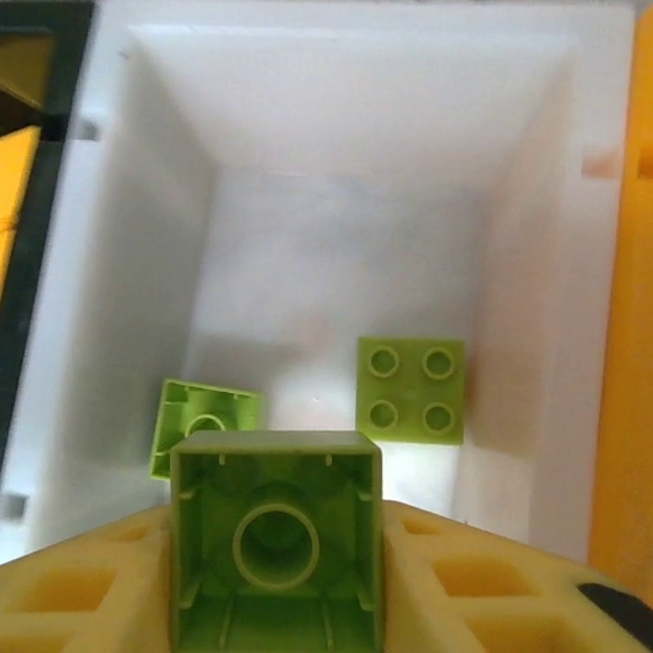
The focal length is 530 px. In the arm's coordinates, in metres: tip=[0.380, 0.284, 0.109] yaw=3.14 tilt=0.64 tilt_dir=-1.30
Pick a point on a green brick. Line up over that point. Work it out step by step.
Green brick: at (276, 538)
Where the gripper would land: (274, 528)
Gap right in the image ≈ 0.002 m
Gap up in the image ≈ 0.000 m
Image right, in the arm's axes = (cos(yaw), sin(yaw)) = (cos(3.14), sin(3.14)) = (-1.000, 0.002)
Image up, in the arm's axes = (-sin(yaw), cos(yaw)) = (-0.002, -1.000)
Move = gap right · image right + gap up · image up = 0.002 · (-1.000, 0.002) + 0.000 · (-0.002, -1.000) = (-0.002, 0.000) m
Target = tip + move = (0.380, 0.284) + (-0.002, 0.000) = (0.378, 0.284) m
Distance to move = √((-0.002)² + 0.000²) = 0.002 m
Lined up before moving (within 0.02 m)? 0.002 < 0.02, so yes
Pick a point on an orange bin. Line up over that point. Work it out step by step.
Orange bin: at (638, 342)
Where the gripper would land: (274, 528)
Gap right in the image ≈ 0.067 m
Gap up in the image ≈ 0.031 m
Image right, in the arm's axes = (cos(yaw), sin(yaw)) = (cos(3.14), sin(3.14)) = (-1.000, 0.002)
Image up, in the arm's axes = (-sin(yaw), cos(yaw)) = (-0.002, -1.000)
Move = gap right · image right + gap up · image up = 0.067 · (-1.000, 0.002) + 0.031 · (-0.002, -1.000) = (-0.067, -0.031) m
Target = tip + move = (0.380, 0.284) + (-0.067, -0.031) = (0.313, 0.253) m
Distance to move = √((-0.067)² + (-0.031)²) = 0.074 m
Lined up before moving (within 0.02 m)? 0.074 ≥ 0.02, so no
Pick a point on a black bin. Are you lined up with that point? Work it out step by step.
Black bin: at (3, 374)
Where the gripper would land: (274, 528)
Gap right in the image ≈ -0.065 m
Gap up in the image ≈ 0.030 m
Image right, in the arm's axes = (cos(yaw), sin(yaw)) = (cos(3.14), sin(3.14)) = (-1.000, 0.002)
Image up, in the arm's axes = (-sin(yaw), cos(yaw)) = (-0.002, -1.000)
Move = gap right · image right + gap up · image up = -0.065 · (-1.000, 0.002) + 0.030 · (-0.002, -1.000) = (0.065, -0.030) m
Target = tip + move = (0.380, 0.284) + (0.065, -0.030) = (0.445, 0.254) m
Distance to move = √(0.065² + (-0.030)²) = 0.072 m
Lined up (within 0.02 m)? 0.072 ≥ 0.02, so no
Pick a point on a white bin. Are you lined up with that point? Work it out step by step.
White bin: at (170, 123)
Where the gripper would land: (274, 528)
Gap right in the image ≈ -0.034 m
Gap up in the image ≈ 0.102 m
Image right, in the arm's axes = (cos(yaw), sin(yaw)) = (cos(3.14), sin(3.14)) = (-1.000, 0.002)
Image up, in the arm's axes = (-sin(yaw), cos(yaw)) = (-0.002, -1.000)
Move = gap right · image right + gap up · image up = -0.034 · (-1.000, 0.002) + 0.102 · (-0.002, -1.000) = (0.034, -0.102) m
Target = tip + move = (0.380, 0.284) + (0.034, -0.102) = (0.414, 0.182) m
Distance to move = √(0.034² + (-0.102)²) = 0.108 m
Lined up (within 0.02 m)? 0.108 ≥ 0.02, so no
